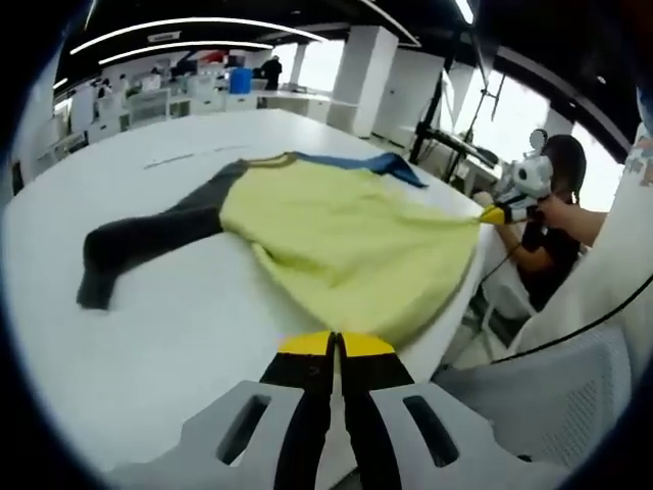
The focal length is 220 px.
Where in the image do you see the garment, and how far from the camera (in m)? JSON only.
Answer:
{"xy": [337, 235], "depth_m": 0.270}

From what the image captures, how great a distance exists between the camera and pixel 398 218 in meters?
0.323

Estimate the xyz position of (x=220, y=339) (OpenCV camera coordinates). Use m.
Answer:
(-0.091, 0.076, 0.144)

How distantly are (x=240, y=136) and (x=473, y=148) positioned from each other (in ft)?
2.553

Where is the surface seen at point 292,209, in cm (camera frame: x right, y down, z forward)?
(-5.8, -4.7, 29.0)

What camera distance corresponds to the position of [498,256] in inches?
28.89

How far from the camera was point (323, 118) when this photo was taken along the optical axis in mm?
2885

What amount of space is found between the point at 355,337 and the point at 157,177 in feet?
1.410

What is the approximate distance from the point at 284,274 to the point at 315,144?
0.483 metres

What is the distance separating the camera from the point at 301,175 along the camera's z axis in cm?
38.2

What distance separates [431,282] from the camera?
223 millimetres

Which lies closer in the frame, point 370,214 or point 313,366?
point 313,366

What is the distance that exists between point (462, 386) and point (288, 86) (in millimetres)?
5000

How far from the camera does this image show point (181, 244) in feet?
0.649

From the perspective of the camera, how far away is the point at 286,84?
3641 mm

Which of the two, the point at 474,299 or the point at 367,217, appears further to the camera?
the point at 474,299

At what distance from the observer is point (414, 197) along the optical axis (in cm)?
43.9

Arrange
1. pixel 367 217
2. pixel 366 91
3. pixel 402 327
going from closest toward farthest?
pixel 402 327, pixel 367 217, pixel 366 91
